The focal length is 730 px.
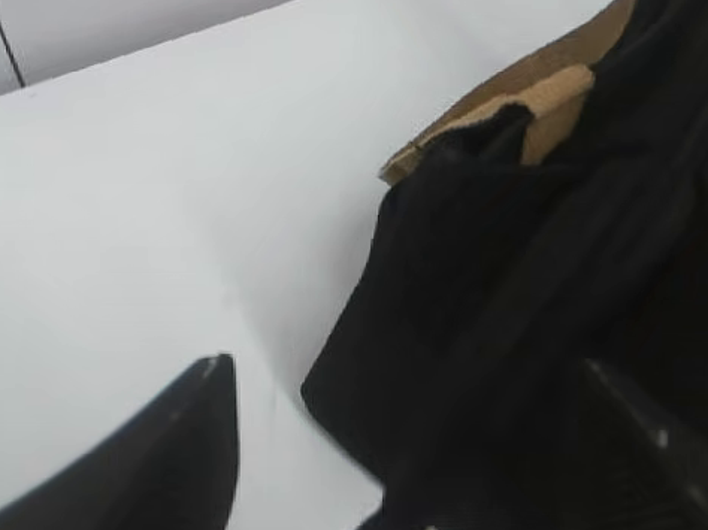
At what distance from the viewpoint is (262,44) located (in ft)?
1.339

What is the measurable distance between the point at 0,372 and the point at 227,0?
271 mm

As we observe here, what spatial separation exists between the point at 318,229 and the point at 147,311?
85mm

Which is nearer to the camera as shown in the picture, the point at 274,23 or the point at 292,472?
the point at 292,472

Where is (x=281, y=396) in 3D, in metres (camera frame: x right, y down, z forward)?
(-0.029, 0.053, 0.306)

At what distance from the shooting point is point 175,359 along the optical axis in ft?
1.004

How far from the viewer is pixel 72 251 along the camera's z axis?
1.069ft

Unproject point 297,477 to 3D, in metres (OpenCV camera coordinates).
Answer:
(-0.021, 0.081, 0.290)

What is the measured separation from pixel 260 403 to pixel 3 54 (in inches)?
9.90

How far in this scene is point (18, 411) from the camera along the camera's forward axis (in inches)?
11.45

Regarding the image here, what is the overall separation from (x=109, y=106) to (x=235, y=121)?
2.42 inches

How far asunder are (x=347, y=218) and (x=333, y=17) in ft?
0.473

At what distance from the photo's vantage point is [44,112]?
14.34 inches

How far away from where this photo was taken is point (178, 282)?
32.3cm

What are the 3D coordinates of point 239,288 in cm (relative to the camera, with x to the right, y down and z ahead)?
(-5.0, 1.0, 32.6)

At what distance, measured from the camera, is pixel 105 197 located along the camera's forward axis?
1.119 feet

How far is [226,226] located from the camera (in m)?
0.341

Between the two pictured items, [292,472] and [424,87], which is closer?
[292,472]

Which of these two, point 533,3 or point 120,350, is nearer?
point 120,350

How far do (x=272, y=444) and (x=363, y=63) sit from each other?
0.719 feet

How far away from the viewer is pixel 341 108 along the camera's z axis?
1.276ft
